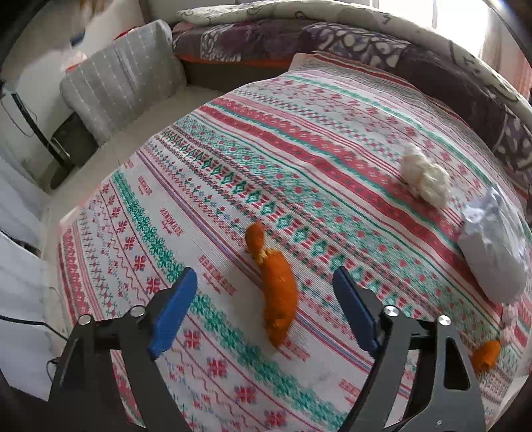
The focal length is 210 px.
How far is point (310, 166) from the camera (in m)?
0.19
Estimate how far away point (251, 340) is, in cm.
12.6
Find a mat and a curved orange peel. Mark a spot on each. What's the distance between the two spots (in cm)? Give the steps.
Mat: at (232, 133), depth ≈ 23.6 cm
Curved orange peel: at (277, 292), depth ≈ 12.4 cm
Difference in the image plane ≈ 15.9 cm
Depth difference = 23.6 - 12.4 = 11.2 cm
Straight-line distance = √(difference in the image plane² + depth difference²) = √(15.9² + 11.2²) = 19.4 cm
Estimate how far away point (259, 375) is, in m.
0.11
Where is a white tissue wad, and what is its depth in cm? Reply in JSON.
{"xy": [423, 179], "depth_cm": 14.3}
